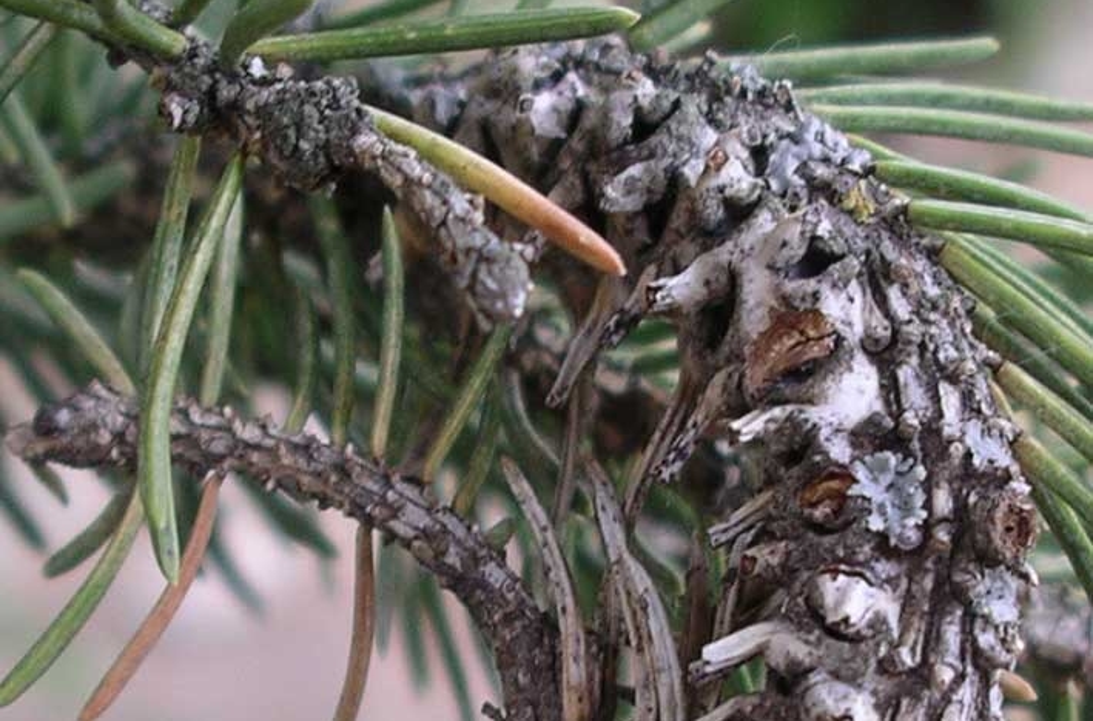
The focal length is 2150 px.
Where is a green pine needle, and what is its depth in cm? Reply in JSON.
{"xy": [168, 375], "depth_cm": 8.5}
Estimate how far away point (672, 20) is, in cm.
10.0
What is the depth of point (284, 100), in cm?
8.9
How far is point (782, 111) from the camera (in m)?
0.09
